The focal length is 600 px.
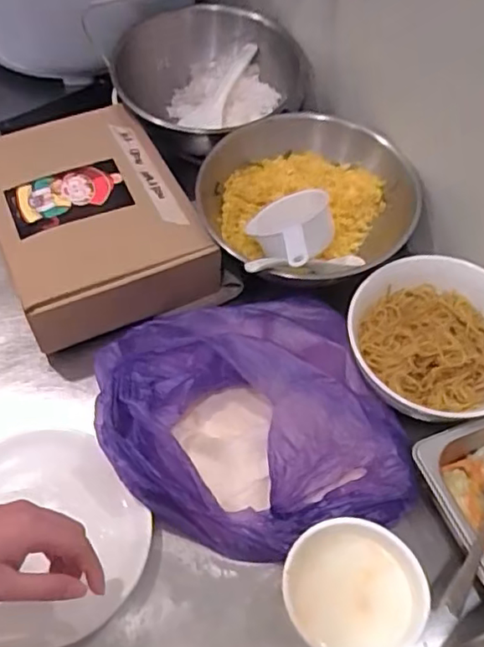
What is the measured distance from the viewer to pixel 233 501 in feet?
1.769

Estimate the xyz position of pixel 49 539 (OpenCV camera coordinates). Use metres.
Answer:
(-0.137, 0.154, 0.402)

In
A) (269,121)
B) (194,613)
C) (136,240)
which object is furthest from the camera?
(269,121)

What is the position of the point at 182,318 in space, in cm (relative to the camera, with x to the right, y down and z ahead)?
(-6.2, -0.4, 61.7)

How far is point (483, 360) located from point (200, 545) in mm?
320

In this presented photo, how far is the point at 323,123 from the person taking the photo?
0.691 metres

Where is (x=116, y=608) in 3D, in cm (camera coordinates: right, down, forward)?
(-10.7, 24.3, 47.9)

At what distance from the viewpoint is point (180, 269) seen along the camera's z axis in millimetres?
613

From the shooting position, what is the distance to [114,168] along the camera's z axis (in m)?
0.680

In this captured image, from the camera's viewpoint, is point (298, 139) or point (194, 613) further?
point (298, 139)

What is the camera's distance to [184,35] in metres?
0.809

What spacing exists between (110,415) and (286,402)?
16.3 cm

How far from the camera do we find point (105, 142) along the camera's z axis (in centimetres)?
69.0

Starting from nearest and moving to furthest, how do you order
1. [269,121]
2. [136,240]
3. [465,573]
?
[465,573], [136,240], [269,121]

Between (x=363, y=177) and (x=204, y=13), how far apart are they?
1.023 ft

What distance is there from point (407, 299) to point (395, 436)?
15.2 centimetres

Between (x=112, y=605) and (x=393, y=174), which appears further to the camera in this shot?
(x=393, y=174)

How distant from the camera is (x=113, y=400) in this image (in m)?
0.534

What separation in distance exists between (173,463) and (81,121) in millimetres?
427

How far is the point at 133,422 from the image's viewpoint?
1.734ft

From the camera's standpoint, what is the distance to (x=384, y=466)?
518 mm

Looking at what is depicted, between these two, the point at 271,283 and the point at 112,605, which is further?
the point at 271,283

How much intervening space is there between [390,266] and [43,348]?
0.363 meters
